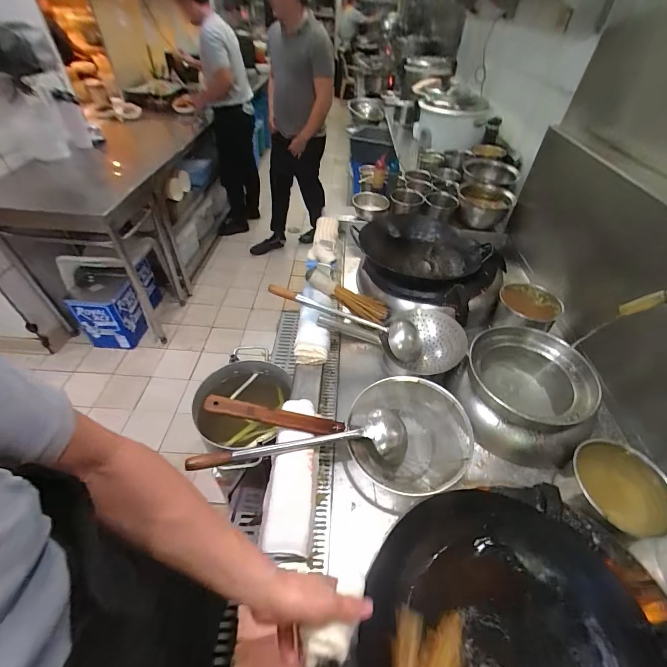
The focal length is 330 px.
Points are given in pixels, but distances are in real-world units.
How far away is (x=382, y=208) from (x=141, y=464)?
1408 mm

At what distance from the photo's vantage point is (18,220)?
4.914 ft

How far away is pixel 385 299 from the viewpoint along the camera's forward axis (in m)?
1.151

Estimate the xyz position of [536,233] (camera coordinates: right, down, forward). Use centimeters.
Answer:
(91.3, -45.1, 145.0)

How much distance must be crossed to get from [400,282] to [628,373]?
0.745 metres

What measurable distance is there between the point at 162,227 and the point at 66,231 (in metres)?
0.444

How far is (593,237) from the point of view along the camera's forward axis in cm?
131.6

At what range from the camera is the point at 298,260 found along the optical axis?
2.585 m

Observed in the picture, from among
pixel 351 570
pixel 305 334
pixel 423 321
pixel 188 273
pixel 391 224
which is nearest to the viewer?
pixel 351 570

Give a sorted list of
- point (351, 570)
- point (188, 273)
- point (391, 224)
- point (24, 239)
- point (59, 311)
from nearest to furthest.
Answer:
point (351, 570) → point (391, 224) → point (24, 239) → point (59, 311) → point (188, 273)

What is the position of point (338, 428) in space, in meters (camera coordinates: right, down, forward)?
(0.014, 0.227, 0.796)

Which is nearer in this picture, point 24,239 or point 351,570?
point 351,570

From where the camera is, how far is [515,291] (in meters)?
1.117

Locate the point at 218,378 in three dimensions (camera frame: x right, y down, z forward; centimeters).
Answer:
(-37.0, 14.3, 109.4)

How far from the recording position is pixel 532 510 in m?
0.584

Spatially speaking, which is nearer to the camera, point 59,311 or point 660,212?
point 660,212

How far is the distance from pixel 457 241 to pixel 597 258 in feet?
1.993

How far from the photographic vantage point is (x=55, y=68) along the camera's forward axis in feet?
5.223

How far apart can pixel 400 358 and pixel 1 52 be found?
1.987 metres

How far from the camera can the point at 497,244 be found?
60.36 inches

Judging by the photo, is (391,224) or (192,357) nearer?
(391,224)

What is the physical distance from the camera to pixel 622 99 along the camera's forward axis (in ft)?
4.248

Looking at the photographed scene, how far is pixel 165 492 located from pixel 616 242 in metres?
1.662
